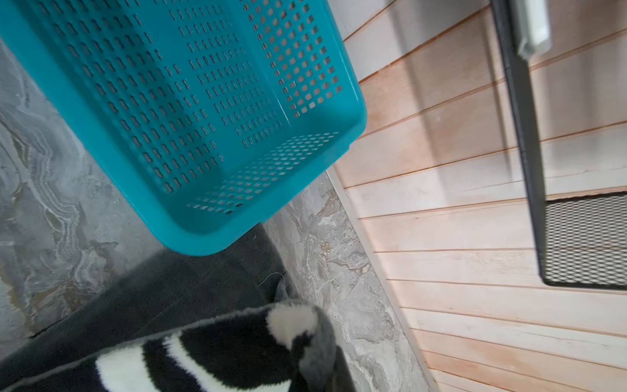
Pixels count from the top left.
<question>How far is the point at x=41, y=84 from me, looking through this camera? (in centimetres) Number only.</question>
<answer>13.4</answer>
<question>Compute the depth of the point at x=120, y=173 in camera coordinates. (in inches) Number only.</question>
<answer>5.8</answer>
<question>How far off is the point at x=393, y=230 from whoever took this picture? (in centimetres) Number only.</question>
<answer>44.0</answer>
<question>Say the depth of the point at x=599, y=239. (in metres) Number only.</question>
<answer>0.188</answer>
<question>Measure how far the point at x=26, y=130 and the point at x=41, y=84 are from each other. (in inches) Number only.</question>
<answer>3.9</answer>
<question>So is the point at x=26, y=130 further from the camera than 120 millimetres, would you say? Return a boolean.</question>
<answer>True</answer>
